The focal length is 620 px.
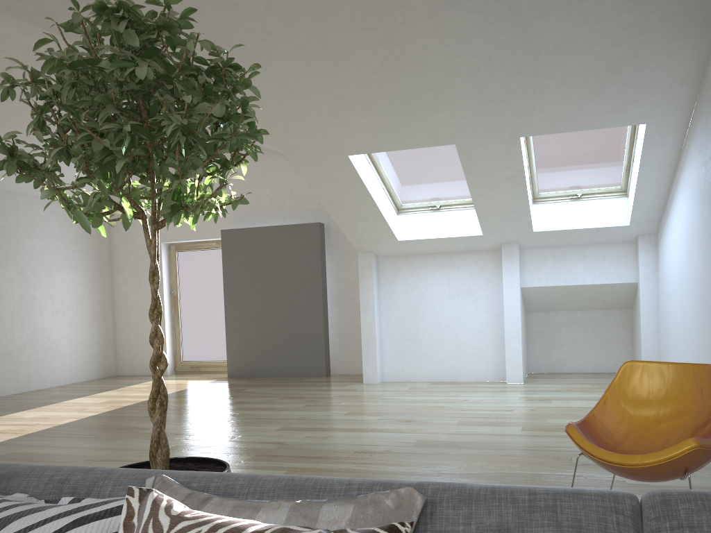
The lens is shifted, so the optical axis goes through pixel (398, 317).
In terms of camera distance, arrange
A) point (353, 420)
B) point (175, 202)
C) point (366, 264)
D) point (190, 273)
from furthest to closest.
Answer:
point (190, 273), point (366, 264), point (353, 420), point (175, 202)

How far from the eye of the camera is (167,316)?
33.0 feet

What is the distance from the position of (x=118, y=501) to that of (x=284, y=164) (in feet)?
27.9

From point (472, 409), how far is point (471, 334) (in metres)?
2.07

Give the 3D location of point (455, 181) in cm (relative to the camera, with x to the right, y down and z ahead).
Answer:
(65, -154, 698)

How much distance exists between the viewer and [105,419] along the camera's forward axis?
241 inches

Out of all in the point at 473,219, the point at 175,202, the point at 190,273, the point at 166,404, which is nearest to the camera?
the point at 175,202

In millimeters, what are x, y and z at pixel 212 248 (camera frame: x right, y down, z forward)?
(-3000, -1110, 9936)

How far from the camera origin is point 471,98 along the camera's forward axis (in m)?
5.06

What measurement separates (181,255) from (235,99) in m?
8.73

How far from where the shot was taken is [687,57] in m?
4.50

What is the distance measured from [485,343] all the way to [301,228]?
3.21 m

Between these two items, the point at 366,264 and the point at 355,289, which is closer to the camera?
the point at 366,264

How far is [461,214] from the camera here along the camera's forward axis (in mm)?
7406

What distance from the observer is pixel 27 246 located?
8.66 meters

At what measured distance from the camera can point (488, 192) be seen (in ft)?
21.1

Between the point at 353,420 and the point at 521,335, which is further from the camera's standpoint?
the point at 521,335

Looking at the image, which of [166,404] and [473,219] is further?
[473,219]

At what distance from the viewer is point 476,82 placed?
4.88 m

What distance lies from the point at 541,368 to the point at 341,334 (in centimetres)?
294

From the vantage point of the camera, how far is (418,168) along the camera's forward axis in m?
6.79

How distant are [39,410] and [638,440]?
21.3 feet

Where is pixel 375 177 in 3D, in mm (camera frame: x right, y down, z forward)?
(-252, -1545, 6783)
